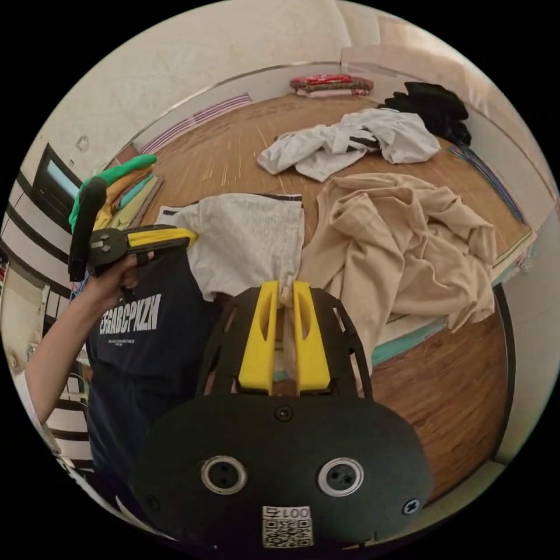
1. Estimate the real-world distance between point (254,355) and point (147,304).
It comes to 11.3 in.
2. Identify the one closer to the camera: point (322,316) or point (147,304).
The nearer one is point (322,316).
3. How far are point (329,273) and point (322,316) from each other?
Best guess: 3.1 in.
4. If you stretched a string from point (188,416) straight to point (247,364), how long would it be?
Roughly 1.3 in in a straight line.
